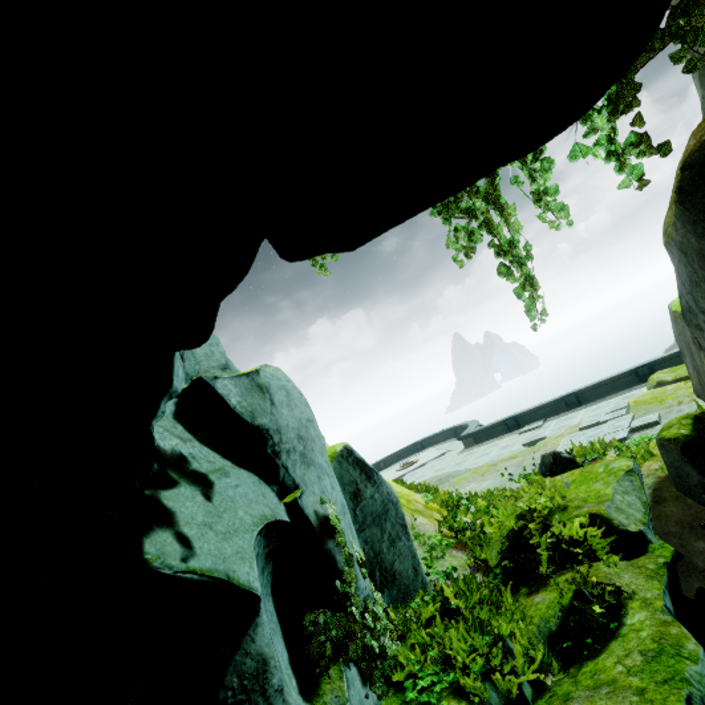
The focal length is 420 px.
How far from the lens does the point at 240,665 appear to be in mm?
3606

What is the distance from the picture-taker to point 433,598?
5.96 meters

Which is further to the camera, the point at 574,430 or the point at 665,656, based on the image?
the point at 574,430

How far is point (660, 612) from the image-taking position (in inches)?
183

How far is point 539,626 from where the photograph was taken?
519cm

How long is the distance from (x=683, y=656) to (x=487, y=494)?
25.6 ft

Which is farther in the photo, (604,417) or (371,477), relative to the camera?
(604,417)

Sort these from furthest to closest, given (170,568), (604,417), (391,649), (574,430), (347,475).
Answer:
(574,430) > (604,417) > (347,475) > (391,649) > (170,568)

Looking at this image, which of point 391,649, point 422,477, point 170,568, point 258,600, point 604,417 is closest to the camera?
point 170,568

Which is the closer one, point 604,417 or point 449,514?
point 449,514

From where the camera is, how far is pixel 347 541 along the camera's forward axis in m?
5.48

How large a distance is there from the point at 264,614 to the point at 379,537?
8.94ft

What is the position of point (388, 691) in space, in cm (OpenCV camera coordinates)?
(38, 356, 439)

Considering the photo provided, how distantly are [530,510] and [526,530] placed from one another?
0.56 metres

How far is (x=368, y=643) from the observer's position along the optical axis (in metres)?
4.73

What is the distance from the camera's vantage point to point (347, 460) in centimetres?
718

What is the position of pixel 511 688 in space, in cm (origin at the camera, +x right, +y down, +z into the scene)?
(162, 340, 419)

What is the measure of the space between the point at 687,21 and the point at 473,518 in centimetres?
844

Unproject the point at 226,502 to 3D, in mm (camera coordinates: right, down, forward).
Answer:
(-1325, 1579, 4503)

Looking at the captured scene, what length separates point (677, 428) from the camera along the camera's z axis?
5948mm

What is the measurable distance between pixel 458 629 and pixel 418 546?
2972mm

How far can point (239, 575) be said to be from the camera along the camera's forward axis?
3.80 meters

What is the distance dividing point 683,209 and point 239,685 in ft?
19.9
